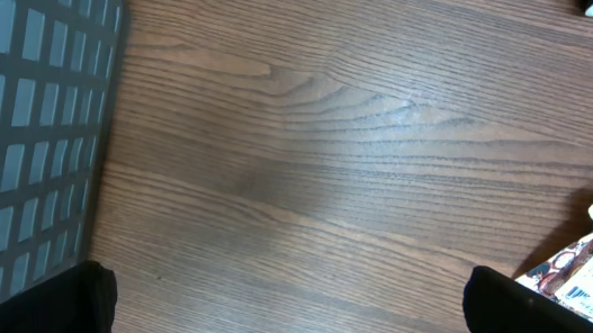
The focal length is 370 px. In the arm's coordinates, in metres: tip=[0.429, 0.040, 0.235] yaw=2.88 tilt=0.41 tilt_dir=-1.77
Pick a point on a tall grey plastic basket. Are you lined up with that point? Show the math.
Tall grey plastic basket: at (27, 14)
Spot straight below the gripper: (291, 178)
Offset right in the picture ≈ -0.139 m
Offset up in the picture ≈ 0.102 m
Picture right, in the arm's axes = (cos(yaw), sin(yaw)) = (cos(2.88), sin(2.88)) = (-0.966, 0.259)
Picture up, in the arm's axes = (-sin(yaw), cos(yaw)) = (-0.259, -0.966)
Move = offset right * picture right + offset up * picture up = -0.139 * (-0.966, 0.259) + 0.102 * (-0.259, -0.966) = (0.108, -0.135) m
Goal = tip + move = (0.429, 0.040) + (0.108, -0.135) = (0.537, -0.095) m
Length of the move = sqrt(0.108^2 + (-0.135)^2) = 0.173 m
Lined up (within 0.02 m)? 0.173 >= 0.02, so no
